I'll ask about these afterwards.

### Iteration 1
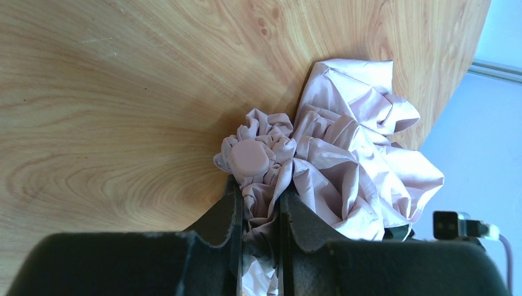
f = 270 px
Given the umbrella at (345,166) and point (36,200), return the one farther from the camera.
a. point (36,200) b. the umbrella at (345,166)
b.
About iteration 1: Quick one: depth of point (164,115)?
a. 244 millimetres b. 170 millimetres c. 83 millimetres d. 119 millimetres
d.

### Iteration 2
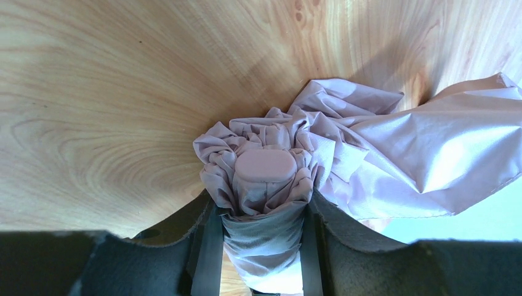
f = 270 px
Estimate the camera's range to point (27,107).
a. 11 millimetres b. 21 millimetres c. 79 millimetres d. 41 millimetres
c.

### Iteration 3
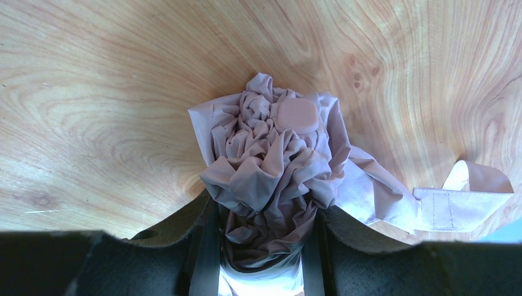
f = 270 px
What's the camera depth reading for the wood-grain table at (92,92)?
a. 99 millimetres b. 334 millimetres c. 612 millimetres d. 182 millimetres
a.
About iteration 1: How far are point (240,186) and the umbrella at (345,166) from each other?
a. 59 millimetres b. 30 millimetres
a.
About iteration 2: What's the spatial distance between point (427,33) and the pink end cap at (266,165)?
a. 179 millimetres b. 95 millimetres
a.
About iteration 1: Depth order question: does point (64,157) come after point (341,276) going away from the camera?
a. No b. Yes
b.
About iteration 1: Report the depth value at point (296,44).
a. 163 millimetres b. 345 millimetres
a.
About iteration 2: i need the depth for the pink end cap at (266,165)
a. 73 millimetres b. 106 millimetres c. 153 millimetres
b.
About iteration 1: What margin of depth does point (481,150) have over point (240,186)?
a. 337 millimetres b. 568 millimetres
b.
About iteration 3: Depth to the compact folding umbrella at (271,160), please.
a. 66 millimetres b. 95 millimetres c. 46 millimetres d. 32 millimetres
b.
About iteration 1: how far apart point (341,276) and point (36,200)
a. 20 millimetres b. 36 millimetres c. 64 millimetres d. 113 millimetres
d.
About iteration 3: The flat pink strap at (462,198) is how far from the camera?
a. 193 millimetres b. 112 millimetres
a.
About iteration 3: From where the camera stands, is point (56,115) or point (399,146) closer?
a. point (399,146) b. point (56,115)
b.
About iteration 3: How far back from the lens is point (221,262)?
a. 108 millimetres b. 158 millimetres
a.
